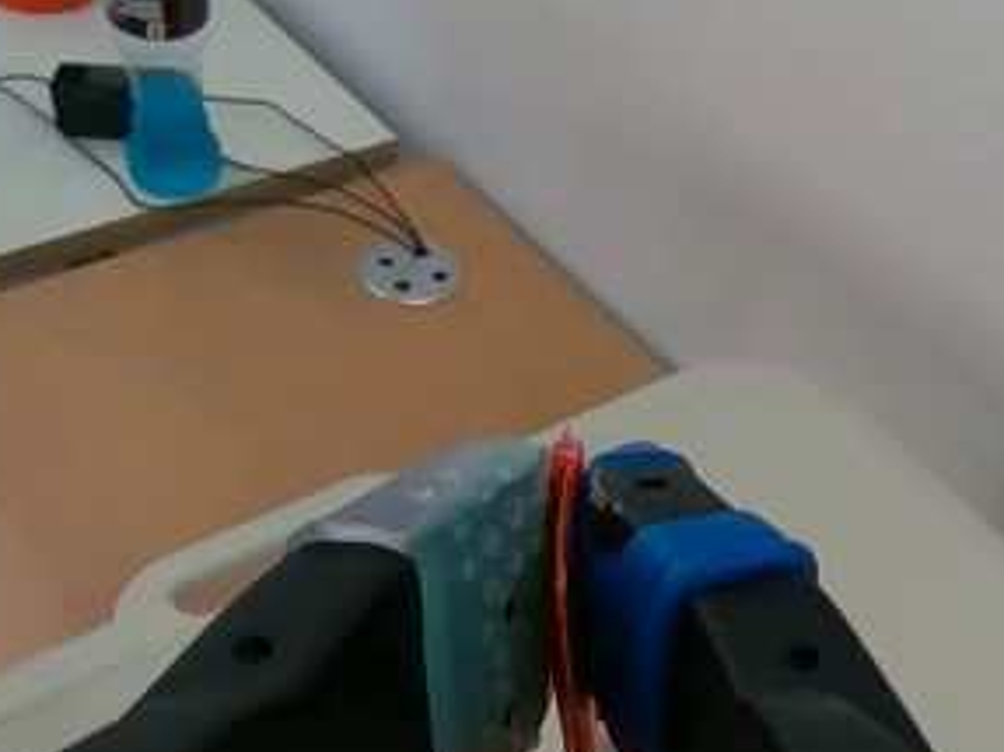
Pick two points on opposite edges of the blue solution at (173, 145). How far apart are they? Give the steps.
True span ≈ 9.4 cm
Edges: (173, 71), (173, 201)
Span in pixels = 201 - 71 = 130 px
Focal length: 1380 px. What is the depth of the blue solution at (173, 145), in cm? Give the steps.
Distance = focal length · true span / span in pixels = 1380 · 9.4 / 130 = 99.8 cm
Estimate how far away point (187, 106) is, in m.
1.005
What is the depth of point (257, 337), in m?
0.947
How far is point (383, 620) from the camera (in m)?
0.096
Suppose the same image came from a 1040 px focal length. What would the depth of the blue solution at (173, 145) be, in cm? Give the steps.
Distance = focal length · true span / span in pixels = 1040 · 9.4 / 130 = 75.2 cm
